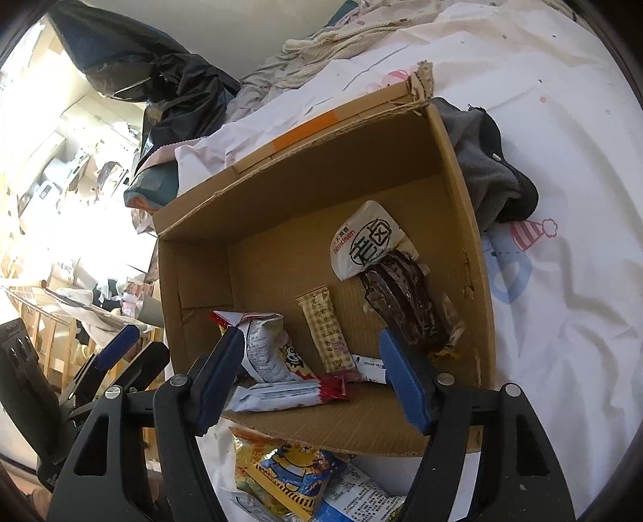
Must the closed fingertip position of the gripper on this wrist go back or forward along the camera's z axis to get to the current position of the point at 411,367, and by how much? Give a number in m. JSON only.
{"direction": "back", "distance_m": 0.048}

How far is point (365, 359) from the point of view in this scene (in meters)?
0.203

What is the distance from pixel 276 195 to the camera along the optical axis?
194mm

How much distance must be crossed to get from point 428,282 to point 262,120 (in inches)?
24.40

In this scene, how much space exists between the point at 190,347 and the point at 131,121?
359.5 cm

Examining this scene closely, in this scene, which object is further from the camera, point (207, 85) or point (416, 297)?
point (207, 85)

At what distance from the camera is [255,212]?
0.728ft

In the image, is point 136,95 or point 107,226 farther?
point 107,226

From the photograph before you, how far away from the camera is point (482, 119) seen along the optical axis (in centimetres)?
16.8

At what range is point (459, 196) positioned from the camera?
0.095 m

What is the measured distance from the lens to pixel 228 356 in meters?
0.094

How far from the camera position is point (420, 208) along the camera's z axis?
188mm

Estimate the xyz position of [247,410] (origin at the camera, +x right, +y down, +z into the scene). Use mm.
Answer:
(-54, 122, 181)

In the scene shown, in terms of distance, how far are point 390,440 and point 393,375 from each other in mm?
64

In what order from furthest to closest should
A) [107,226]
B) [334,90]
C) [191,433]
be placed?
[107,226] → [334,90] → [191,433]

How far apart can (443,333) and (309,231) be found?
0.514 feet

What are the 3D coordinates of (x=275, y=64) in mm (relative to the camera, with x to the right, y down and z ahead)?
(-172, -975, 880)

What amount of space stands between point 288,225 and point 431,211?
14.7cm

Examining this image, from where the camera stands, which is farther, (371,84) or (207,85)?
(207,85)

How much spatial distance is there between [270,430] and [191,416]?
0.118 metres

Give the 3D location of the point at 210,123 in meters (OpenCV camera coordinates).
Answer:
(-0.318, -0.455, 0.637)

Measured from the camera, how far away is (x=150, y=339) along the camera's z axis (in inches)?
50.98

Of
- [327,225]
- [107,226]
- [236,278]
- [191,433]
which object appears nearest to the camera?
[191,433]

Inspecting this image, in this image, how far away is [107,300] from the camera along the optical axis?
66.00 inches

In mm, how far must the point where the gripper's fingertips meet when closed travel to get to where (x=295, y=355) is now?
126

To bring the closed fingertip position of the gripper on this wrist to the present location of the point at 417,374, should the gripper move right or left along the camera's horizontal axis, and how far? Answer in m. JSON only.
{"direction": "right", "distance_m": 0.037}

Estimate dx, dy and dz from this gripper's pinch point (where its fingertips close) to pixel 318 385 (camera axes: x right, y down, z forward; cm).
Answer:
(0.5, 6.1, 6.0)
